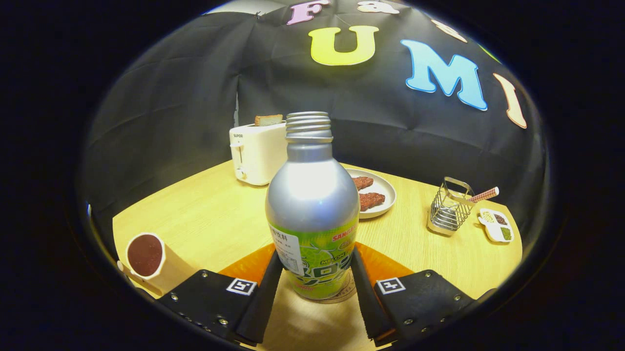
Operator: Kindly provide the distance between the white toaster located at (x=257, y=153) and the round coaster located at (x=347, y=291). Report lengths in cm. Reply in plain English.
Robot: The actual distance between the white toaster located at (x=257, y=153) and the round coaster located at (x=347, y=291) is close to 37.1 centimeters.
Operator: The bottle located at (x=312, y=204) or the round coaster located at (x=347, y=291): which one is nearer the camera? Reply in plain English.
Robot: In the comparison between the bottle located at (x=312, y=204) and the round coaster located at (x=347, y=291), the closer to the camera is the bottle.
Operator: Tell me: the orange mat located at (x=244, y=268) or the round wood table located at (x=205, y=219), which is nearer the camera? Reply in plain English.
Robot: From the camera's viewpoint, the closer of the orange mat located at (x=244, y=268) and the round wood table located at (x=205, y=219) is the orange mat.
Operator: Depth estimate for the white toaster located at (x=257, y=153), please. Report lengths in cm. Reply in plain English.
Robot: The camera's distance to the white toaster located at (x=257, y=153) comes out to 37.1 centimeters.
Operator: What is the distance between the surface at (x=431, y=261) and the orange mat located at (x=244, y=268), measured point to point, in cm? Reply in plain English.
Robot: The distance from the surface at (x=431, y=261) to the orange mat located at (x=244, y=268) is 25.5 centimeters.
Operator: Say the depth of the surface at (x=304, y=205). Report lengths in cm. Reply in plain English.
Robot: The surface at (x=304, y=205) is at a depth of 7.9 centimeters.
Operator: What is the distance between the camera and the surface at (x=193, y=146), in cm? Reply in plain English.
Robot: The camera is separated from the surface at (x=193, y=146) by 67.5 centimeters.
